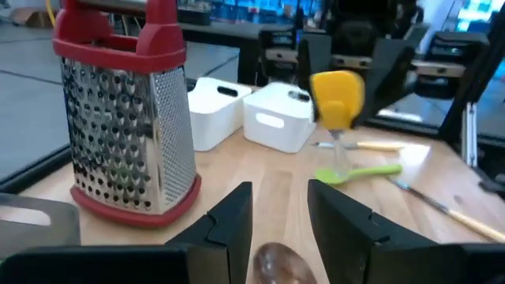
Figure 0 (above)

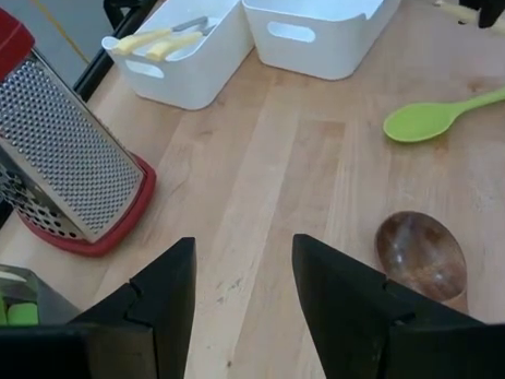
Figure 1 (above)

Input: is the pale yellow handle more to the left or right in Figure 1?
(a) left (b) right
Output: (a)
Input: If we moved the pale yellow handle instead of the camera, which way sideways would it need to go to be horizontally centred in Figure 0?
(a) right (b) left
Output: (b)
